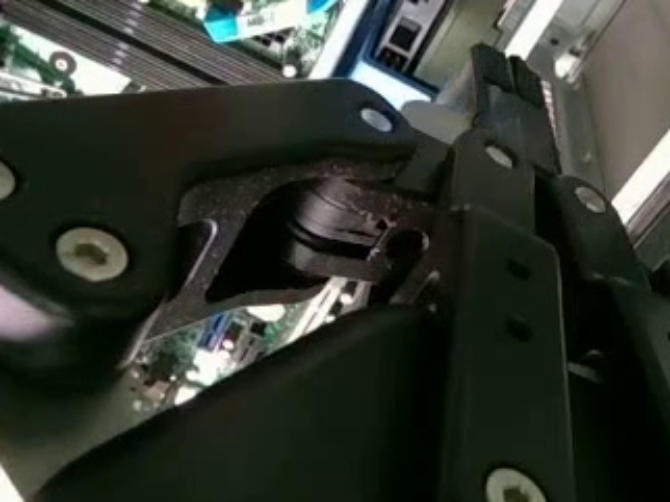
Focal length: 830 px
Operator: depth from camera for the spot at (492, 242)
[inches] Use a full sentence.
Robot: From the lens, the spot at (492, 242) is about 3.7 inches away.
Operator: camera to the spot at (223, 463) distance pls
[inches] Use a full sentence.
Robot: Looking through the camera, the spot at (223, 463) is about 2.7 inches away.
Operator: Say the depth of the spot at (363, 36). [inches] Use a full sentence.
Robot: Along the camera's viewing axis, the spot at (363, 36) is 7.8 inches out.
